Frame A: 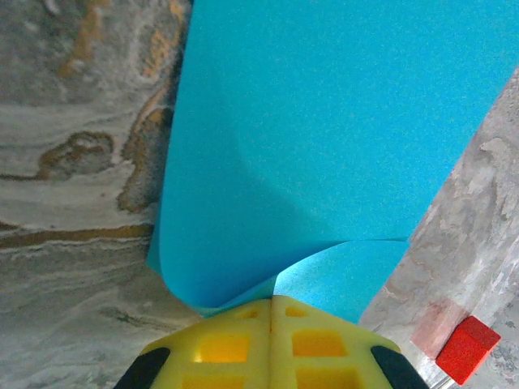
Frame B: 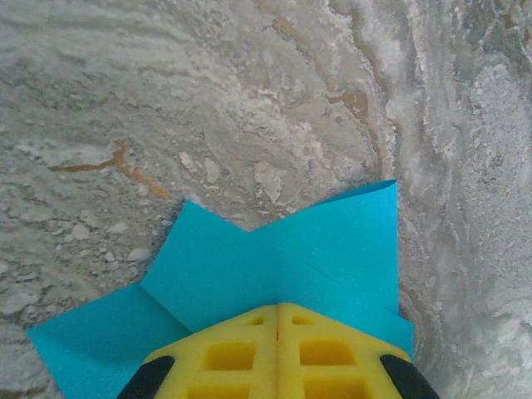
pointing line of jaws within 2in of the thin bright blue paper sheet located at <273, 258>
Yes.
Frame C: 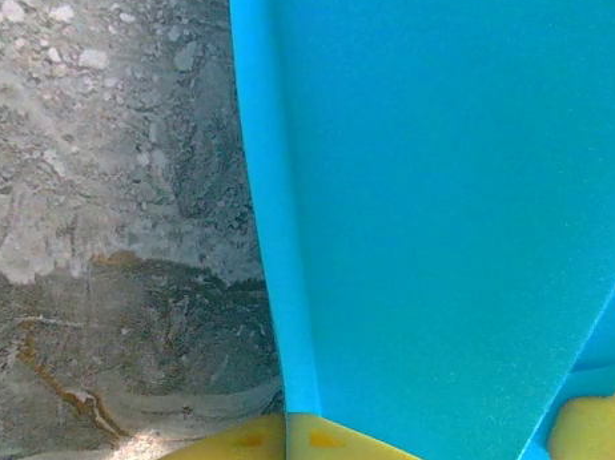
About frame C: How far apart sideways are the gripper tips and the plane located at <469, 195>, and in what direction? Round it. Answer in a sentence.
That's 1in to the right.
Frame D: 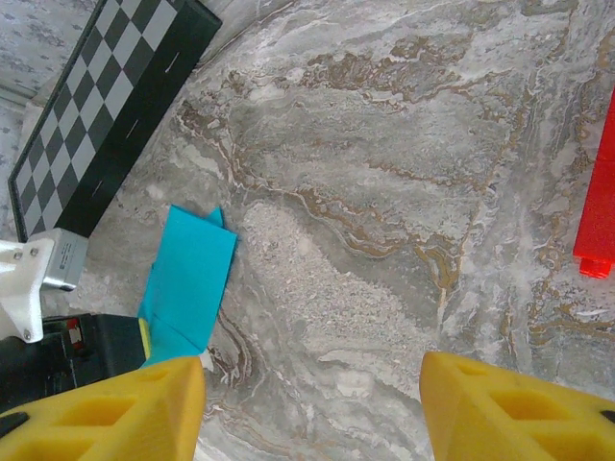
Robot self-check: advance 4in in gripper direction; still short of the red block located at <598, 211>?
No.
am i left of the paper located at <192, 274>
No.
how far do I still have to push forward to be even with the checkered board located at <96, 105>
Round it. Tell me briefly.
Close to 14in.
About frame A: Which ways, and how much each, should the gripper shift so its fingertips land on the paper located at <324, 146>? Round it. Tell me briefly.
Approximately 0in to the right, 2in up and 0in forward.
